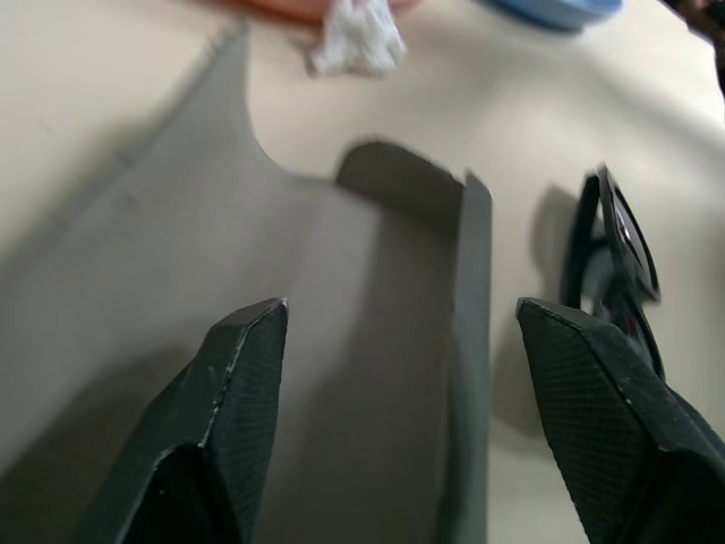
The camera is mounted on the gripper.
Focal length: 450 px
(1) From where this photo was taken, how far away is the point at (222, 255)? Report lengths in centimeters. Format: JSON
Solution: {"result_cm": 13.8}
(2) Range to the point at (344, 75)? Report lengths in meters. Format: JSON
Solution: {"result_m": 0.234}
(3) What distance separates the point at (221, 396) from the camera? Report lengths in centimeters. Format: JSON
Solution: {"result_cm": 6.3}
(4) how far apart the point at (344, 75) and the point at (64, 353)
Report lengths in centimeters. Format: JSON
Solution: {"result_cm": 19.0}
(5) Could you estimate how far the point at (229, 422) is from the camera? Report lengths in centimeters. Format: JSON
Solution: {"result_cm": 6.4}
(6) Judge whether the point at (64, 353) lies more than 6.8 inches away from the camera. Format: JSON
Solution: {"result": false}
